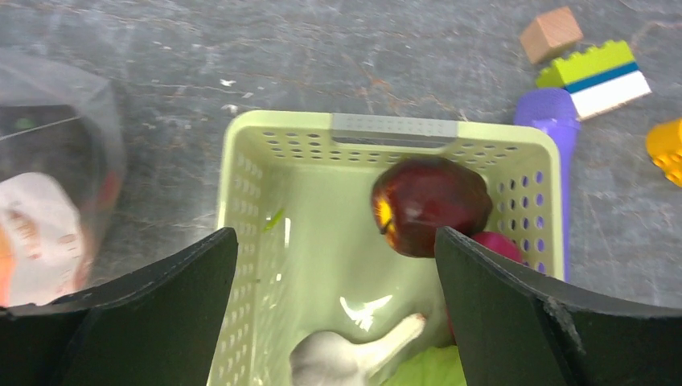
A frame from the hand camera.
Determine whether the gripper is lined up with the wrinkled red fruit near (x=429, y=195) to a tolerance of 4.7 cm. nope
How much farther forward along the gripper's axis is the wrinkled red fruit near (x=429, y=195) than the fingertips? ~58 mm
